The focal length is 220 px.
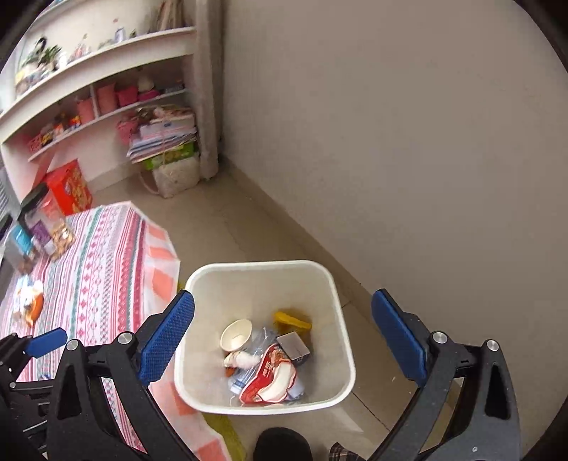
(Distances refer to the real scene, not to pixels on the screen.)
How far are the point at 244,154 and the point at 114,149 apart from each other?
854 millimetres

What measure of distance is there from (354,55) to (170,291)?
0.59 m

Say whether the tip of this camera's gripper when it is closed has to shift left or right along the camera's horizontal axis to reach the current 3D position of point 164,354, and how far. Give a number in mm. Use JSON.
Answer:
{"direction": "left", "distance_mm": 50}

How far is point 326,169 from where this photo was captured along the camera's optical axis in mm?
498

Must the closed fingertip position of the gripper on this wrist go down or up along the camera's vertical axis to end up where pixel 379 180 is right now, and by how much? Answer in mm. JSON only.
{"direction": "up", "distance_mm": 136}

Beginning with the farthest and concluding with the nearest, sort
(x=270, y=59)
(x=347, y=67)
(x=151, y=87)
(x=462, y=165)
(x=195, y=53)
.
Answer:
1. (x=151, y=87)
2. (x=195, y=53)
3. (x=270, y=59)
4. (x=347, y=67)
5. (x=462, y=165)

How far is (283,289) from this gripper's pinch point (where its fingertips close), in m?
0.26

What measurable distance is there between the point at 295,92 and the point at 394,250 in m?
0.45

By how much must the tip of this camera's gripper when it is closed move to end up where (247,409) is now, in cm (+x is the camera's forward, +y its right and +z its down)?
(5.7, -4.4, 16.6)

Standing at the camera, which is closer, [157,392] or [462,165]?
[157,392]

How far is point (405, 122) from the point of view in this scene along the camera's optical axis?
0.29 m

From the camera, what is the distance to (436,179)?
284mm

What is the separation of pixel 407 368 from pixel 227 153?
3.512 feet

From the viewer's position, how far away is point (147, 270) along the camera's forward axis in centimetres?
34.4

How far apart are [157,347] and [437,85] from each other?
0.41 m

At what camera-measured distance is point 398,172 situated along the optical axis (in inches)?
13.44

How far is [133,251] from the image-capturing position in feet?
1.22

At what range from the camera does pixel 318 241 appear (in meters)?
0.63

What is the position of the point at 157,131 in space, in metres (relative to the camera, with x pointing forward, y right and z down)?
(0.739, -0.537, -0.424)

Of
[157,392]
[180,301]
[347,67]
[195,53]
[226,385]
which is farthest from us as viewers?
[195,53]

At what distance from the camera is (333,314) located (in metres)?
0.29

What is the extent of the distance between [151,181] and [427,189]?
1.09m

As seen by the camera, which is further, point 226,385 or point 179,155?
point 179,155

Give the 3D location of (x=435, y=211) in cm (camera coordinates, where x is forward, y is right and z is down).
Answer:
(30.4, 25.3, -3.5)

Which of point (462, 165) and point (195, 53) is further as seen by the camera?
point (195, 53)

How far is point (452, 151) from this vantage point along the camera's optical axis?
24.1 cm

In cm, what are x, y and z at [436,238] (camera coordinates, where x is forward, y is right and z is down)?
(31.6, 26.6, 1.1)
